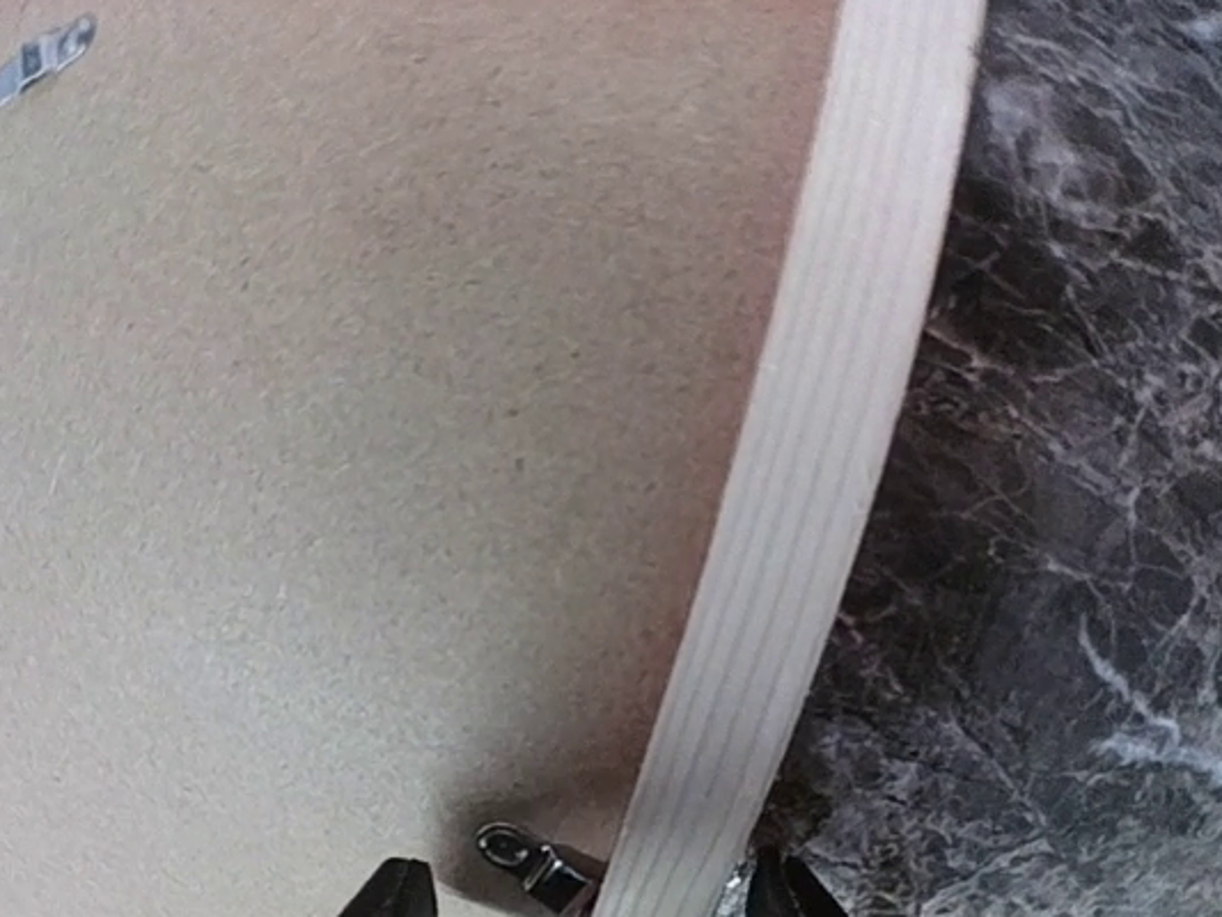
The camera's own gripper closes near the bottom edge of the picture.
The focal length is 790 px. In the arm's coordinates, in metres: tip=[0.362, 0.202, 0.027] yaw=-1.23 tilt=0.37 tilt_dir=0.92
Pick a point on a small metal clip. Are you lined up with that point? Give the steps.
Small metal clip: at (555, 874)
Going straight down, the gripper lands at: (594, 889)
Offset right in the image: about -0.007 m
Offset up in the image: about -0.002 m
Image right, in the arm's axes = (cos(yaw), sin(yaw)) = (cos(-1.23), sin(-1.23)) = (0.334, -0.942)
Image up, in the arm's axes = (-sin(yaw), cos(yaw)) = (0.942, 0.334)
Move = offset right * image right + offset up * image up = -0.007 * (0.334, -0.942) + (-0.002) * (0.942, 0.334) = (-0.004, 0.006) m
New position = tip + move = (0.362, 0.202) + (-0.004, 0.006) = (0.358, 0.208) m
Distance to move = sqrt((-0.004)^2 + 0.006^2) = 0.007 m
Lined up (within 0.02 m)? 0.007 < 0.02, so yes
